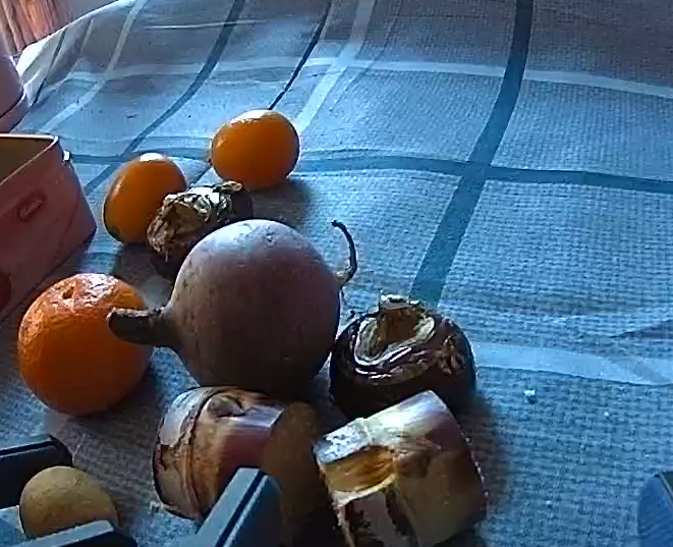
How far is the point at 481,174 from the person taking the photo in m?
0.26

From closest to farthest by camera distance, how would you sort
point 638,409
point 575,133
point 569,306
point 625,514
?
point 625,514
point 638,409
point 569,306
point 575,133

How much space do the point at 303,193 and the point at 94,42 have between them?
1.088ft

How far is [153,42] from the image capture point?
0.45m

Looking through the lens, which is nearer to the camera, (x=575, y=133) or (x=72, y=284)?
(x=72, y=284)

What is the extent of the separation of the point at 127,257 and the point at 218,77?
0.19 m

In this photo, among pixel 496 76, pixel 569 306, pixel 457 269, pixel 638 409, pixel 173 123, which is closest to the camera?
pixel 638 409

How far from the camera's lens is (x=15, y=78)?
478 mm

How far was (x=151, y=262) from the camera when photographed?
25.2 cm

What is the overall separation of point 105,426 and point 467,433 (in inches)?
4.41

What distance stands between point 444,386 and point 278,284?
0.160ft

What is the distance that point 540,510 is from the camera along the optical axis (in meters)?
0.14

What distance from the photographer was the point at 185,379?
19.6 centimetres

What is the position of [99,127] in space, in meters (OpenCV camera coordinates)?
(-0.166, -0.100, 0.402)

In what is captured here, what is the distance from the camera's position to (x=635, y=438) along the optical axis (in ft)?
0.47

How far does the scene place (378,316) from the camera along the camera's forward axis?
16.8 cm

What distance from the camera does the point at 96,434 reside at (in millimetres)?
183

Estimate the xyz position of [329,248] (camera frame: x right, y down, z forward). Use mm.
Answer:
(-3, -9, 233)

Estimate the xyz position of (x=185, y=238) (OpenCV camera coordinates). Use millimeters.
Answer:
(-56, -13, 226)

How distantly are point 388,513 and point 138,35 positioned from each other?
0.45m

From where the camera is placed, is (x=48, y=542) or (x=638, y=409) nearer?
(x=48, y=542)

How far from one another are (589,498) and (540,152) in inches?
6.80

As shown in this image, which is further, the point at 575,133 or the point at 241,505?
the point at 575,133
